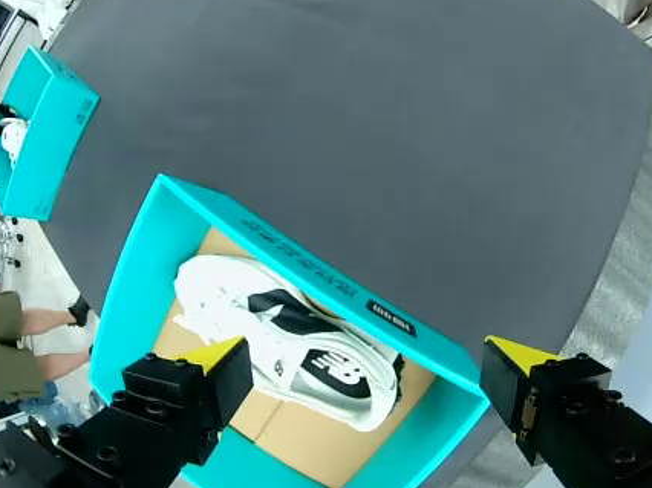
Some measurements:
The 3D distance between point 314,190 and point 374,20 comes to eleven inches.
From the viewpoint of this photo, point 590,291 is thirteen inches away.
The range from the camera to point 283,150 is sixteen inches.
A string stretched from point 590,291 to point 274,323 would measure sixteen inches.
Point 274,323 appears at a camera distance of twelve inches.
The range from the camera to point 314,190 is sixteen inches.
The depth of point 374,20 is fifteen inches.
